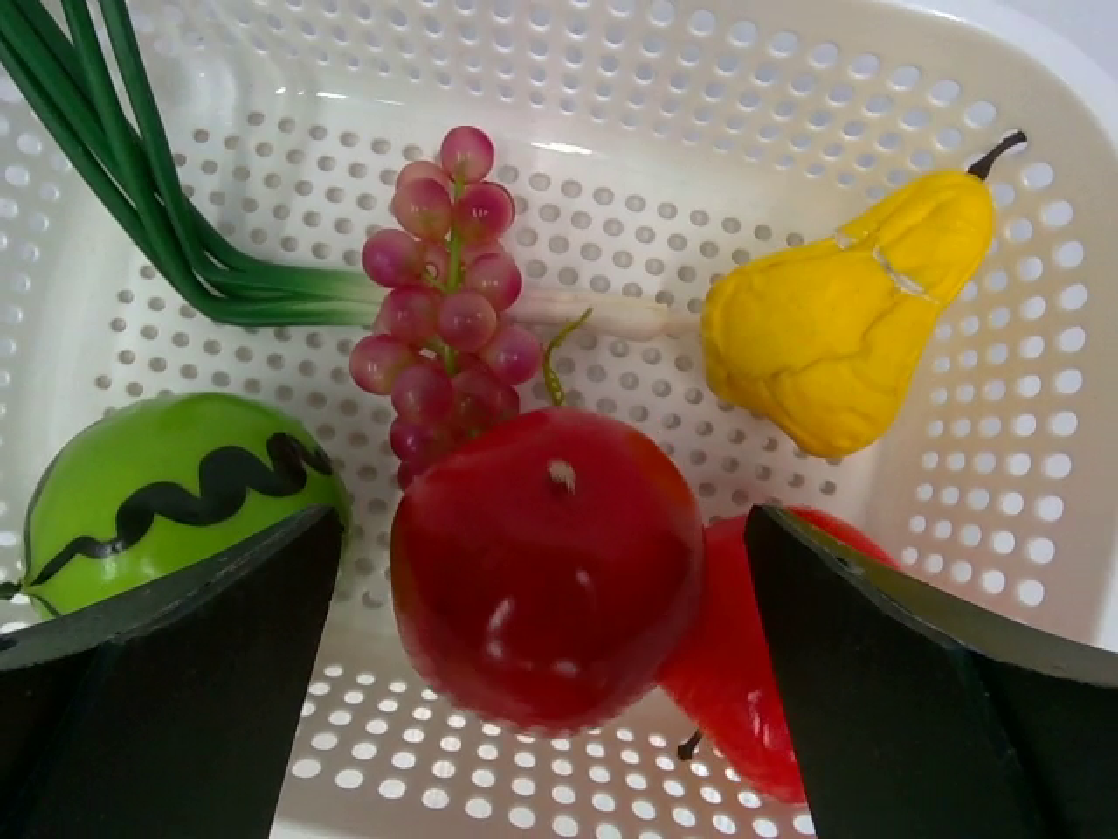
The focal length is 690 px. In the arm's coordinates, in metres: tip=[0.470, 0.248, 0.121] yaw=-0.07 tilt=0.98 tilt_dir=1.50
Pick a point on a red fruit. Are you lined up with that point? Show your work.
Red fruit: at (549, 540)
Spot straight below the gripper: (541, 518)
Offset right in the image ≈ 0.001 m
Offset up in the image ≈ -0.005 m
Image right, in the arm's axes = (cos(yaw), sin(yaw)) = (cos(-0.07), sin(-0.07)) = (0.998, -0.070)
Image up, in the arm's axes = (-sin(yaw), cos(yaw)) = (0.070, 0.998)
Move = offset right * image right + offset up * image up = 0.001 * (0.998, -0.070) + (-0.005) * (0.070, 0.998) = (0.001, -0.005) m
Target = tip + move = (0.470, 0.248) + (0.001, -0.005) = (0.471, 0.243) m
Distance to move = sqrt(0.001^2 + (-0.005)^2) = 0.005 m
Lined up (within 0.02 m)? 0.005 < 0.02, so yes
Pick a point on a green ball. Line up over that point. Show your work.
Green ball: at (168, 481)
Spot straight below the gripper: (541, 518)
Offset right in the image ≈ -0.092 m
Offset up in the image ≈ 0.008 m
Image right, in the arm's axes = (cos(yaw), sin(yaw)) = (cos(-0.07), sin(-0.07)) = (0.998, -0.070)
Image up, in the arm's axes = (-sin(yaw), cos(yaw)) = (0.070, 0.998)
Move = offset right * image right + offset up * image up = -0.092 * (0.998, -0.070) + 0.008 * (0.070, 0.998) = (-0.091, 0.014) m
Target = tip + move = (0.470, 0.248) + (-0.091, 0.014) = (0.379, 0.262) m
Distance to move = sqrt((-0.091)^2 + 0.014^2) = 0.092 m
Lined up before moving (within 0.02 m)? 0.092 >= 0.02, so no
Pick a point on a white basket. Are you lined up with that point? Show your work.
White basket: at (685, 138)
Spot straight below the gripper: (541, 518)
Offset right in the image ≈ 0.048 m
Offset up in the image ≈ 0.128 m
Image right, in the arm's axes = (cos(yaw), sin(yaw)) = (cos(-0.07), sin(-0.07)) = (0.998, -0.070)
Image up, in the arm's axes = (-sin(yaw), cos(yaw)) = (0.070, 0.998)
Move = offset right * image right + offset up * image up = 0.048 * (0.998, -0.070) + 0.128 * (0.070, 0.998) = (0.057, 0.124) m
Target = tip + move = (0.470, 0.248) + (0.057, 0.124) = (0.527, 0.372) m
Distance to move = sqrt(0.057^2 + 0.124^2) = 0.136 m
Lined up (within 0.02 m)? 0.136 >= 0.02, so no
